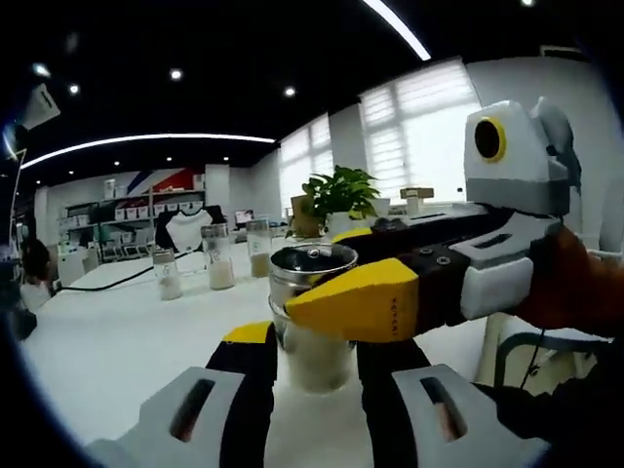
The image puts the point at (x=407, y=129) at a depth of 214.9cm.
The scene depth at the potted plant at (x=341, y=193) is 94.6cm.
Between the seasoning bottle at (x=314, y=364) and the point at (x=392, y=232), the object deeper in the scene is the point at (x=392, y=232).
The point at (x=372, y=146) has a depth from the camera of 256.9cm.
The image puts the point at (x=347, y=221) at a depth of 94.3cm.
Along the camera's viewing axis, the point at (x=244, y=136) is 352.1cm out.
